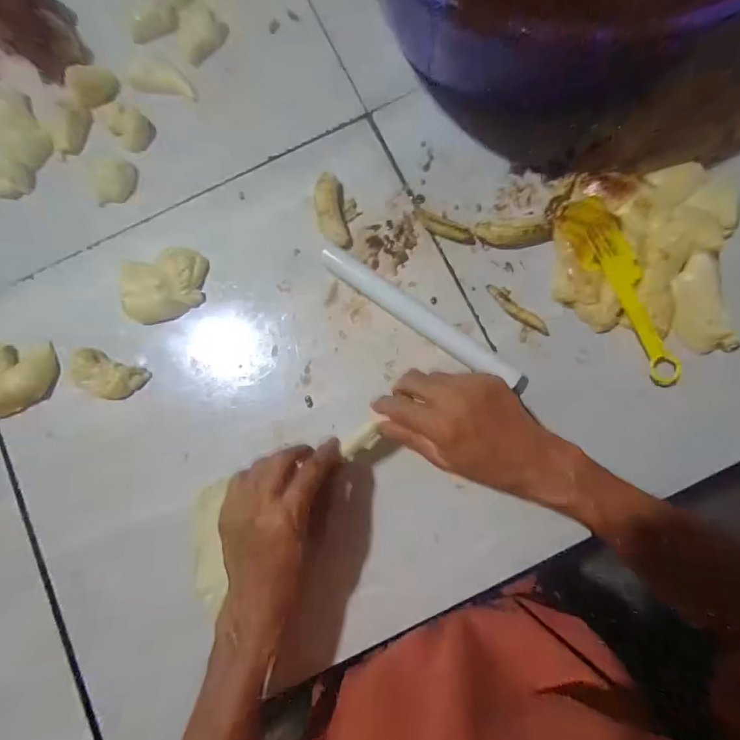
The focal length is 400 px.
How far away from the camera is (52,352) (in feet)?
1.37

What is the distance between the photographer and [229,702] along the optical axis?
0.27 m

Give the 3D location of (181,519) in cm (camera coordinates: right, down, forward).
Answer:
(-25.0, 19.8, 52.5)

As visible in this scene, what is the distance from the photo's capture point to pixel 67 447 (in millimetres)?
412

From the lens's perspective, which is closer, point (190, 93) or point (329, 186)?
point (329, 186)

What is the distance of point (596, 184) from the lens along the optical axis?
1.316 ft

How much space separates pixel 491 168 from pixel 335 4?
266mm

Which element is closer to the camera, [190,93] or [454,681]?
[454,681]

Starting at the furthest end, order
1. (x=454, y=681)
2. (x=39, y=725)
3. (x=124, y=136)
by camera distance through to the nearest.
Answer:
(x=124, y=136) > (x=39, y=725) > (x=454, y=681)

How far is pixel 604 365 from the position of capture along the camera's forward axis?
390 mm

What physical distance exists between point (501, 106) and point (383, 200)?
15.0 cm

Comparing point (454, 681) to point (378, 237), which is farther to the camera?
point (378, 237)

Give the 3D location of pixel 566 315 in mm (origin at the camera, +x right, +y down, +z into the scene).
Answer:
(195, -54, 392)

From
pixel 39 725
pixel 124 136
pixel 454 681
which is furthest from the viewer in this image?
pixel 124 136

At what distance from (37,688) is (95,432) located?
0.23 metres

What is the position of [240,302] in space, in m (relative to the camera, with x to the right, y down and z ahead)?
(-0.137, -0.072, 0.419)

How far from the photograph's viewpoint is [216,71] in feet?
1.48

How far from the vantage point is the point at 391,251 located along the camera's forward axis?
0.42 metres

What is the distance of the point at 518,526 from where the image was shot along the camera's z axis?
1.386ft

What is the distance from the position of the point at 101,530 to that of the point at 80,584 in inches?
2.06

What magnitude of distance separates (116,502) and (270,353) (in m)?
0.26

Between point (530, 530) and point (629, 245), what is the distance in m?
0.30

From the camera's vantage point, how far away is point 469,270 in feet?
1.35
